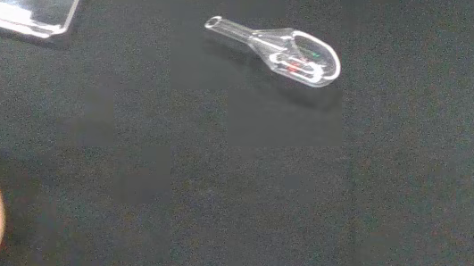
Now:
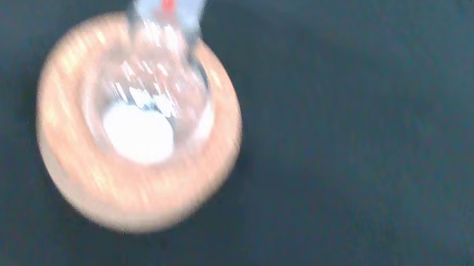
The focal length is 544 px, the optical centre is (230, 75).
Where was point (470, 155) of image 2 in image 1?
[248, 218]
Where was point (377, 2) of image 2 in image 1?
[173, 93]
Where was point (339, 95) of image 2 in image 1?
[125, 179]
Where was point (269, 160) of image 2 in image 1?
[46, 244]
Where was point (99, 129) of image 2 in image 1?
out of view
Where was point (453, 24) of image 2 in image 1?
[246, 103]
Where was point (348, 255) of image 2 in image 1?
out of view
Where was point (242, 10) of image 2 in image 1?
[39, 115]
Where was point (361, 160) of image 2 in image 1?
[138, 234]
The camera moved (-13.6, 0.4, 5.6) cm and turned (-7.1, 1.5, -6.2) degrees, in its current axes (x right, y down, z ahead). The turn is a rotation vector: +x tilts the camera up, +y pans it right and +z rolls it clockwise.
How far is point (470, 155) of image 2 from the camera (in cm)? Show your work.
Match in image 1: (248, 218)
Lens distortion: small
With the camera's turn undone = (248, 218) rotated by (7.1, -1.5, 6.2) degrees = (222, 148)
Shift in x = 222 - 470 = -248 px
Pixels from centre = 222 - 230 = -8 px
Depth = (focal length * move right - pixels from centre * move ahead) / shift = (544 * (-13.6) - (-8) * 5.6) / (-248) = (-7398.4 - (-44.8)) / (-248) = -7353.6 / (-248) = 29.7 cm
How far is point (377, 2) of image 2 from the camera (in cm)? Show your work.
Match in image 1: (173, 93)
Lens distortion: small
With the camera's turn undone = (173, 93) rotated by (7.1, -1.5, 6.2) degrees = (160, 18)
Shift in x = 160 - 377 = -217 px
Pixels from centre = 160 - 230 = -70 px
Depth = (focal length * move right - pixels from centre * move ahead) / shift = (544 * (-13.6) - (-70) * 5.6) / (-217) = (-7398.4 - (-392)) / (-217) = -7006.4 / (-217) = 32.3 cm
